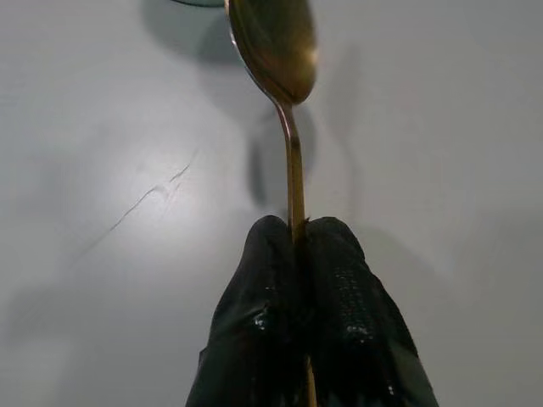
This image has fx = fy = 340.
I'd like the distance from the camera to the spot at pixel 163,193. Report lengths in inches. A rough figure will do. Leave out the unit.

5

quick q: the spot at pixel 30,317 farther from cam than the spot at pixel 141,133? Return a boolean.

false

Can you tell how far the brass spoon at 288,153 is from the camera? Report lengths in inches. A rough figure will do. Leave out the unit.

5

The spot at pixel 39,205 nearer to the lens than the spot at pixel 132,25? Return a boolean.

true

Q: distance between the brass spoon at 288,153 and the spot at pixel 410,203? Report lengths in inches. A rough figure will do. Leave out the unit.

2

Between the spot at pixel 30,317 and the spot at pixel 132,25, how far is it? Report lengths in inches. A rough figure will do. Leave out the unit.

5

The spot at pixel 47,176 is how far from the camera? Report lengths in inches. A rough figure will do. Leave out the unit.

5

